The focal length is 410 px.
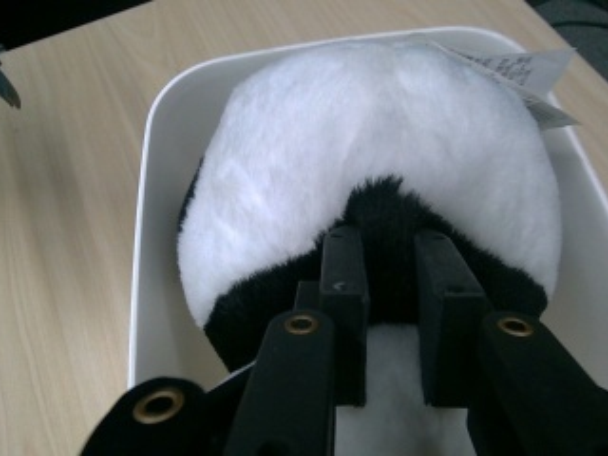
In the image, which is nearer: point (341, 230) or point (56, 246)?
point (341, 230)

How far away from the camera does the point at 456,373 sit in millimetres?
75

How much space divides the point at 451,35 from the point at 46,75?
15.18 inches

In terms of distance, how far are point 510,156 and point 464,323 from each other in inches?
2.09

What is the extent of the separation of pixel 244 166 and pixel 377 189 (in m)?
0.032

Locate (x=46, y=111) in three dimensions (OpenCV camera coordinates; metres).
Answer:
(-0.232, -0.106, 0.396)

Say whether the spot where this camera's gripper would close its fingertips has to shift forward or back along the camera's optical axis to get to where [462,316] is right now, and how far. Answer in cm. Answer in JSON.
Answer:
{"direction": "back", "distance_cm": 4.0}

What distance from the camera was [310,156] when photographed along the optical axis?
94mm

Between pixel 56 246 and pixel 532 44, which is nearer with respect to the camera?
pixel 56 246

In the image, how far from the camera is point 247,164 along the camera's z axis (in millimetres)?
98

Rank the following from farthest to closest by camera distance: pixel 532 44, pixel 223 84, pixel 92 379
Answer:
pixel 532 44 > pixel 92 379 > pixel 223 84

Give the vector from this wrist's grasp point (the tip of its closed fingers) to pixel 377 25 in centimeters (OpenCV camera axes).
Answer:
(5.4, -20.8, 29.4)

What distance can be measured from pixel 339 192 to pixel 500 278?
5.0cm

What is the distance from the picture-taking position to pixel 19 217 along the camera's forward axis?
35.3 cm

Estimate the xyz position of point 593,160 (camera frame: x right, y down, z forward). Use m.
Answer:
(0.242, -0.057, 0.322)

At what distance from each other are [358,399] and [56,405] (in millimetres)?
288

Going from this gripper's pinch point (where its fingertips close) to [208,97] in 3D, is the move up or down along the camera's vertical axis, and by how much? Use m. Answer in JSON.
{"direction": "up", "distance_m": 0.072}

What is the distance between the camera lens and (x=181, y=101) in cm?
20.5

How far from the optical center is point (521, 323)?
6.6 cm

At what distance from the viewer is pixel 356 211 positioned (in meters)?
0.096

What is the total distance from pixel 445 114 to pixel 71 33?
463 mm

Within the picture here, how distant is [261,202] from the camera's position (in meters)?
0.097

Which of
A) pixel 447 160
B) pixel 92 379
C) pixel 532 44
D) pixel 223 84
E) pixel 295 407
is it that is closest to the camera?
pixel 295 407

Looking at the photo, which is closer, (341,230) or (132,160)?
(341,230)

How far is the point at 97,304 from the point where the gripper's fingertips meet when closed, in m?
0.270

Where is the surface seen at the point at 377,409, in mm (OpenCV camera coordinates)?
(15, 36, 82)

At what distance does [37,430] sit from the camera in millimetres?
285
